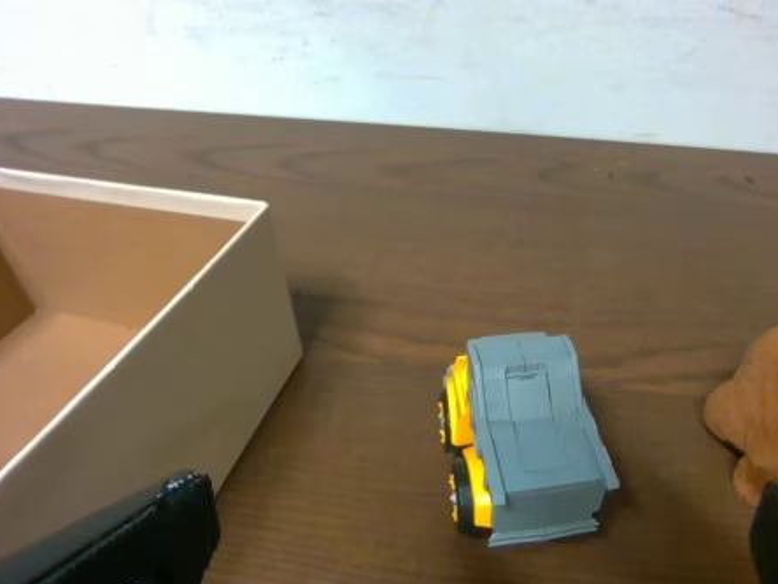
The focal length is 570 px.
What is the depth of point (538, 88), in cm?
56.2
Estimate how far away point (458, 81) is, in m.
0.567
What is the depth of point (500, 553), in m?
0.249
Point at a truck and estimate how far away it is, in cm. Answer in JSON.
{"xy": [535, 476], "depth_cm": 20.7}
